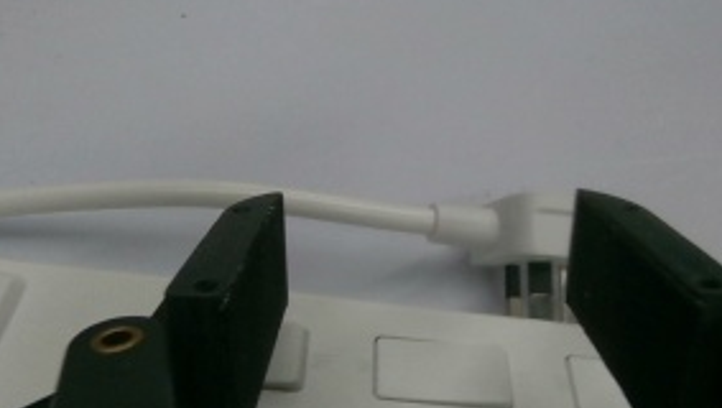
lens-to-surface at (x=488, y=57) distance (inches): 10
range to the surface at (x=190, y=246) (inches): 6
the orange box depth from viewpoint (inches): Not visible.
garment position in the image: Can't see any garment.
